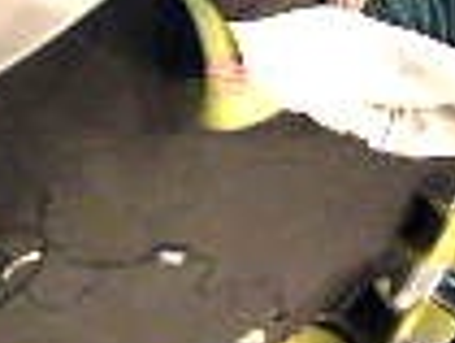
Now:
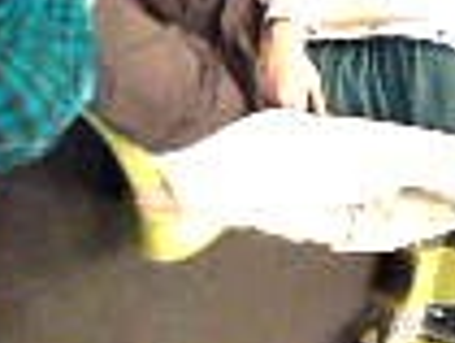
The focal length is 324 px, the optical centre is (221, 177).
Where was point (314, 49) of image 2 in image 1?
out of view
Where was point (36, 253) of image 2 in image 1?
[104, 114]
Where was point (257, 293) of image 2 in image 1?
[291, 202]
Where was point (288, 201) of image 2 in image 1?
[340, 89]
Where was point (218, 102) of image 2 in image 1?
out of view
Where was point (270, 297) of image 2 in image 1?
[302, 210]
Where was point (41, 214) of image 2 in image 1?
[114, 79]
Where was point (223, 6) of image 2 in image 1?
out of view
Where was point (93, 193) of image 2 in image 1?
[163, 69]
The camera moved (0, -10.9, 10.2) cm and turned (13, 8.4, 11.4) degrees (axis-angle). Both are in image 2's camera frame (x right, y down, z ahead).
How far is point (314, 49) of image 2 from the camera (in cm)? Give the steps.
Same point in image 1: out of view, so can't triangulate
Estimated depth ≈ 50.6 cm
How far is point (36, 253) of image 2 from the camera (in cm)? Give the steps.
Same point in image 1: (104, 114)
Lens distortion: too large to triangulate
Estimated depth ≈ 85.7 cm
